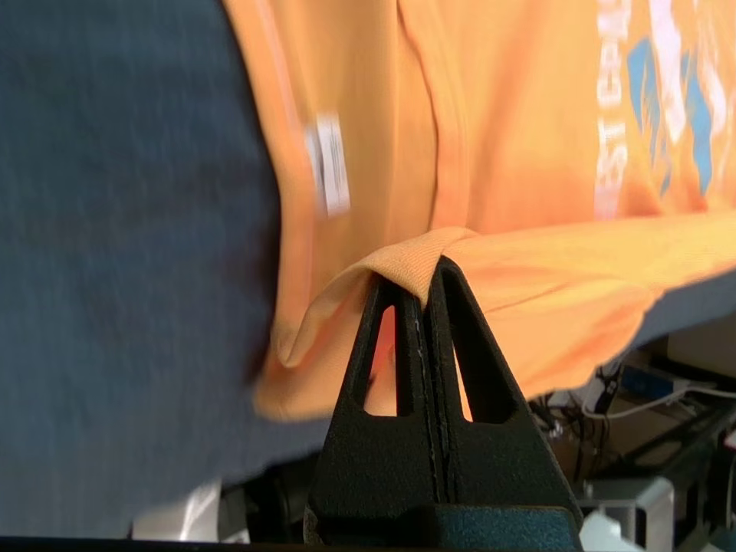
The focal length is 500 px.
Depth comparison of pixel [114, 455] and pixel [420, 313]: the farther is pixel [114, 455].
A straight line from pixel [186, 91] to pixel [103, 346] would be 0.067 metres long.
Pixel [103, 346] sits 0.127 metres from the camera.
